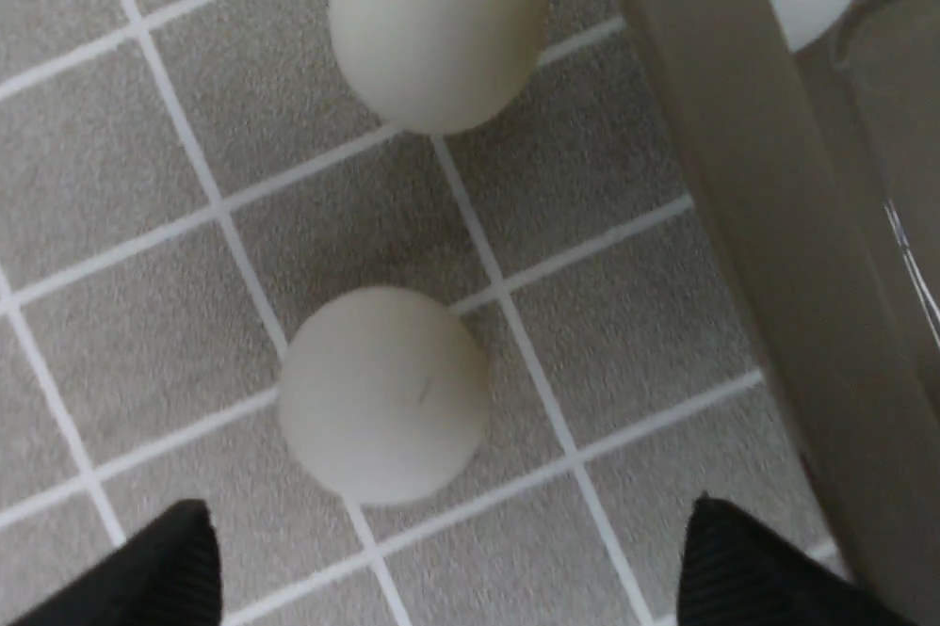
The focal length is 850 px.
From where the picture was taken, the loose ball is about 6 inches away.
